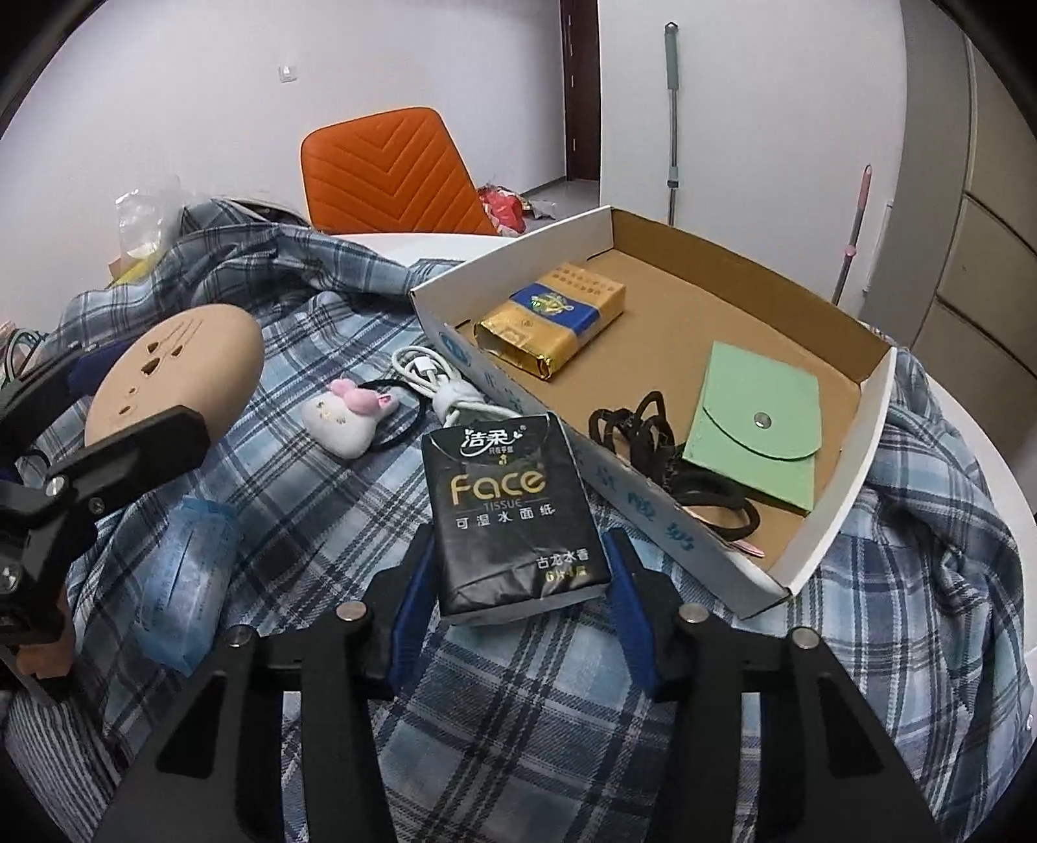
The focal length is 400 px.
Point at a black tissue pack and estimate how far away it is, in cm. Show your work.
Position in the image: (516, 534)
Opposite edges: (434, 528), (590, 511)
Size in pixels = √((590 − 434)² + (528 − 511)²) = 157 px
True size ≈ 4.5 cm
Distance from the camera = focal length × true size ÷ size in pixels = 400 × 4.5 ÷ 157 = 11.5 cm
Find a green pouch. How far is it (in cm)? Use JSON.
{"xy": [757, 417], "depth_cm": 17.3}
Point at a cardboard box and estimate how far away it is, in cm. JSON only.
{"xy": [693, 294], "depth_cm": 25.6}
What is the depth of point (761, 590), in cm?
10.3
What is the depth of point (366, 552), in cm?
15.3
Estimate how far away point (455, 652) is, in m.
0.13
